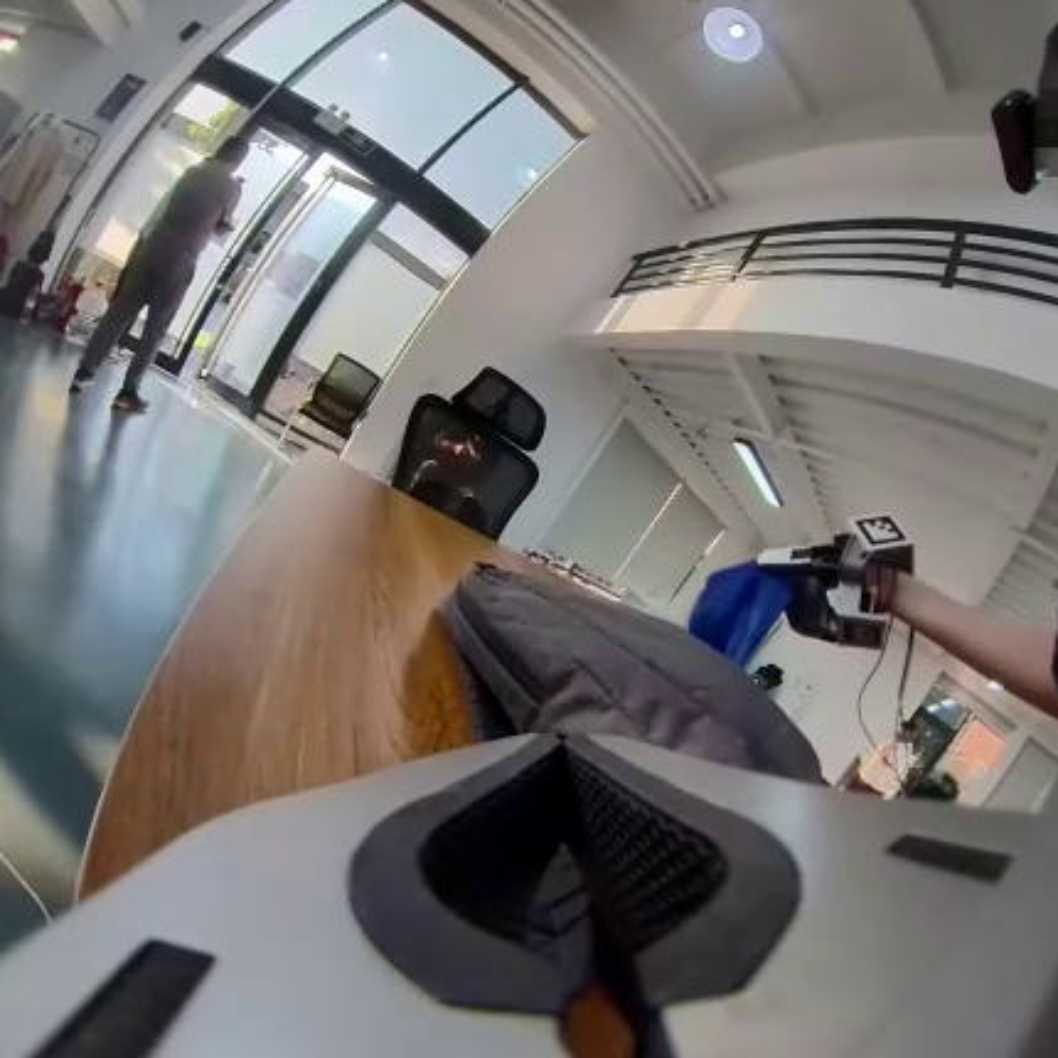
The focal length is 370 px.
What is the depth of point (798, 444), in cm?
275.1
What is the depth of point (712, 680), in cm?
26.6
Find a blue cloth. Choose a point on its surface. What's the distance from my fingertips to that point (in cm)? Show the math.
Where the fingertips would meet: pixel (582, 719), depth ≈ 11.0 cm
Blue cloth: pixel (739, 606), depth ≈ 46.2 cm
Forward = object depth - fingertip depth = 46.2 - 11.0 = 35.2 cm
Right of the fingertips ≈ 23.3 cm
Down from the fingertips ≈ 2.3 cm
Distance = √(forward² + right² + down²) = √(35.2² + 23.3² + 2.3²) = 42.3 cm
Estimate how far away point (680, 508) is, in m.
5.309
